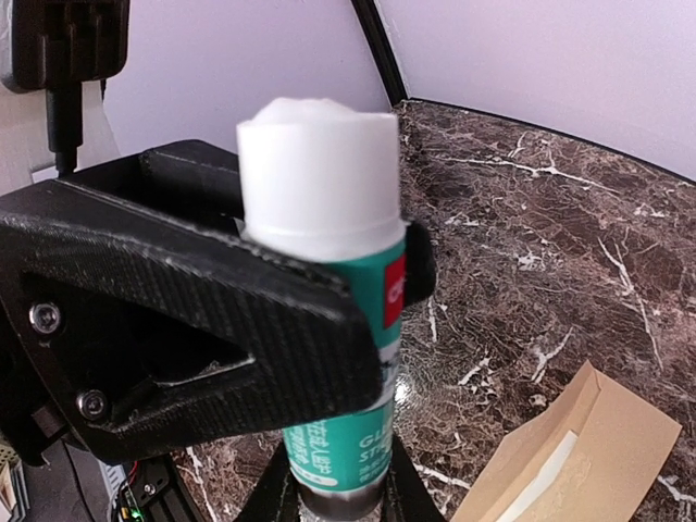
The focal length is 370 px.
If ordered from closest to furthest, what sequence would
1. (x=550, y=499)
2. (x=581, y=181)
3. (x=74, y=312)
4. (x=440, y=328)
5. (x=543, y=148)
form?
1. (x=74, y=312)
2. (x=550, y=499)
3. (x=440, y=328)
4. (x=581, y=181)
5. (x=543, y=148)

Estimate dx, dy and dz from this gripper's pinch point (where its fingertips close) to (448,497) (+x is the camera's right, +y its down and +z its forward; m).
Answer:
(0.096, 0.153, 0.177)

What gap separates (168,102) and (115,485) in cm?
54.6

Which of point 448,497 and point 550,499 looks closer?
point 550,499

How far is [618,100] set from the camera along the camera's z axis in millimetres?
385

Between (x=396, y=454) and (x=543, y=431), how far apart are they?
0.840 feet

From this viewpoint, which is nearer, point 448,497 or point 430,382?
point 448,497

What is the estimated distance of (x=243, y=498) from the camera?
331mm

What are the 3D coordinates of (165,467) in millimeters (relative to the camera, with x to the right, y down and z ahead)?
(-209, 250, 374)

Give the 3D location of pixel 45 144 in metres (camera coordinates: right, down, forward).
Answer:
(-0.082, -0.033, 0.078)

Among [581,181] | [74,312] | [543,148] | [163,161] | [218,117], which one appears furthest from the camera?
[218,117]

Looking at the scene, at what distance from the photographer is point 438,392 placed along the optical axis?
0.337m

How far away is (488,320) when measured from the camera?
0.361 metres

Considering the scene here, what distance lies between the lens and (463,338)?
361 mm

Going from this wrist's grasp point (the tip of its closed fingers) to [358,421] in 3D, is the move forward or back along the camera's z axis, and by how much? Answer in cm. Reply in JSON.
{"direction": "back", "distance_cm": 3.6}

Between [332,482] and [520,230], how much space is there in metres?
0.419

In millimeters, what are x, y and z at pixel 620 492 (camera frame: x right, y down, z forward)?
(235, 191, 206)

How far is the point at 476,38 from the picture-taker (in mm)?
499

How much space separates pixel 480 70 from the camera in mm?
543

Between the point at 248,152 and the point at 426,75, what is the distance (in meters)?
0.720

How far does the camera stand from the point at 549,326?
329 millimetres

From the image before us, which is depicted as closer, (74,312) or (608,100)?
(74,312)

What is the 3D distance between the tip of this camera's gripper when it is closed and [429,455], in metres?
0.256

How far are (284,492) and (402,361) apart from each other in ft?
1.046

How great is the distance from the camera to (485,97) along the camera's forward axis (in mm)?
579

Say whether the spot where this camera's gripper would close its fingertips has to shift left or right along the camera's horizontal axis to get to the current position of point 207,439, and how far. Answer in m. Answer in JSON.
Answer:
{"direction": "left", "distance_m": 0.023}

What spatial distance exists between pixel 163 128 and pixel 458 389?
0.511 m
